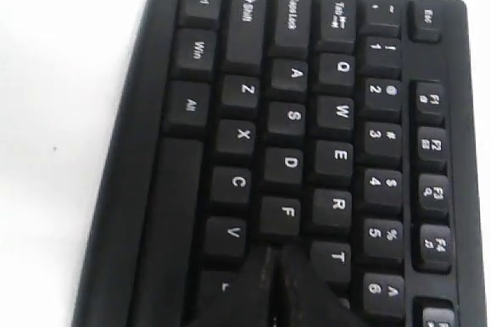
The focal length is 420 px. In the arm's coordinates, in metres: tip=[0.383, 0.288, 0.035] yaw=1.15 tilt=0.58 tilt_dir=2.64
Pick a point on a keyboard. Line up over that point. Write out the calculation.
Keyboard: pixel (302, 119)
Going straight down, the gripper lands at: (269, 294)
Offset right in the picture ≈ 0.012 m
Offset up in the picture ≈ 0.066 m
Picture right, in the arm's axes = (cos(yaw), sin(yaw)) = (cos(1.15), sin(1.15)) = (0.408, 0.913)
Picture up, in the arm's axes = (-sin(yaw), cos(yaw)) = (-0.913, 0.408)
Move = offset right * picture right + offset up * picture up = 0.012 * (0.408, 0.913) + 0.066 * (-0.913, 0.408) = (-0.055, 0.038) m
Target = tip + move = (0.383, 0.288) + (-0.055, 0.038) = (0.328, 0.326) m
Distance to move = sqrt((-0.055)^2 + 0.038^2) = 0.067 m
Lined up to begin with (within 0.02 m)? 0.067 >= 0.02, so no
